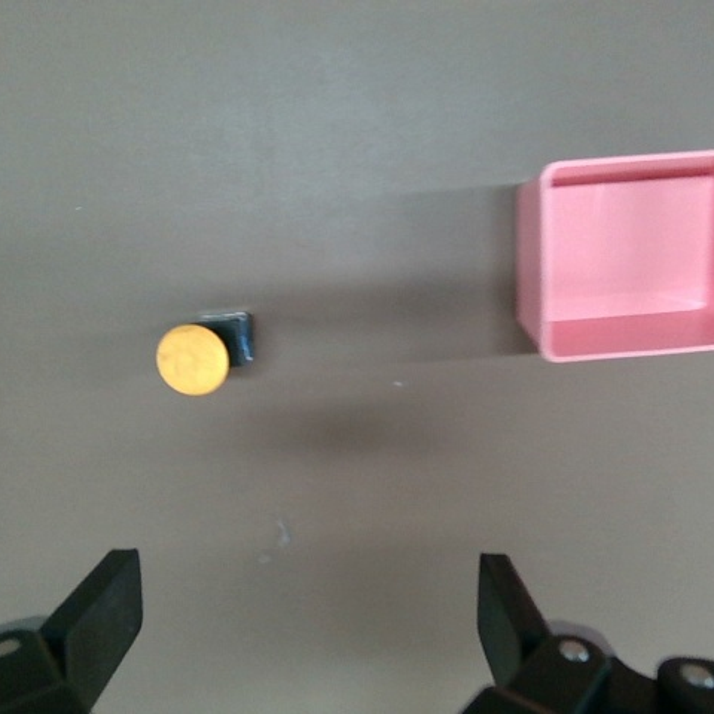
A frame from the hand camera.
Question: Give me the range from the camera to the pink box at (x=658, y=253). Report lengths in inches.
Answer: Roughly 15.0 inches.

Question: What width must the gripper clear to close on the yellow button at (x=192, y=353)? Report lengths in inches.
Answer: 1.5 inches, roughly.

Question: Checking: how far is the yellow button at (x=192, y=353) from the pink box at (x=658, y=253)? Report lengths in inches.
Answer: They're about 12.0 inches apart.

